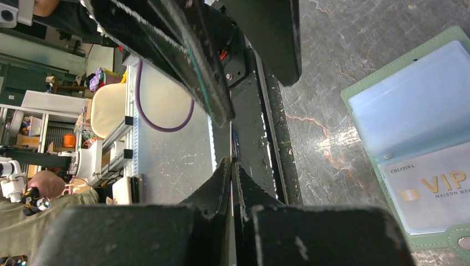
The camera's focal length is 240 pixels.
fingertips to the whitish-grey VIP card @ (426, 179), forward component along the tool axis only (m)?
0.011 metres.
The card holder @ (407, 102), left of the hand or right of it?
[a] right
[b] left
[a] right
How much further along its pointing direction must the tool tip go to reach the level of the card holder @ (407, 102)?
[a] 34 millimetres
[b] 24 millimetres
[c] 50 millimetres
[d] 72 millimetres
[d] 72 millimetres
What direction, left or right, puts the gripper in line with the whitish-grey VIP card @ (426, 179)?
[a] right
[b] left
[a] right
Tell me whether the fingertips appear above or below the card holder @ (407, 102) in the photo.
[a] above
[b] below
[b] below
